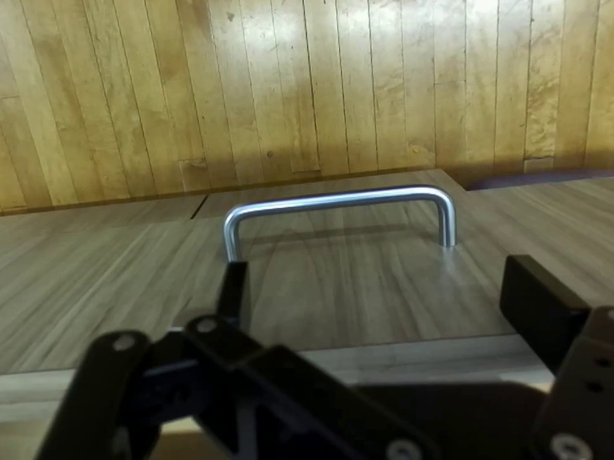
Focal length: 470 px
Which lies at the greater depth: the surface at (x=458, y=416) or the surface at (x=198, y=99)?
The surface at (x=198, y=99)

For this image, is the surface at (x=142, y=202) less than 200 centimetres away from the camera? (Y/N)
Y

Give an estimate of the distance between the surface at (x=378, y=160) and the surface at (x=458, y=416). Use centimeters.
86.9 centimetres

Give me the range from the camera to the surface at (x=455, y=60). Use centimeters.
87.0 centimetres

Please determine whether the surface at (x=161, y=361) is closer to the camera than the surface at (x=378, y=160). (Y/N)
Y

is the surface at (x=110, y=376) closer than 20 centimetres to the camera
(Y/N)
Y

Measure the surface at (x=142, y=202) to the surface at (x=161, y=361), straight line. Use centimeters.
81.6 centimetres

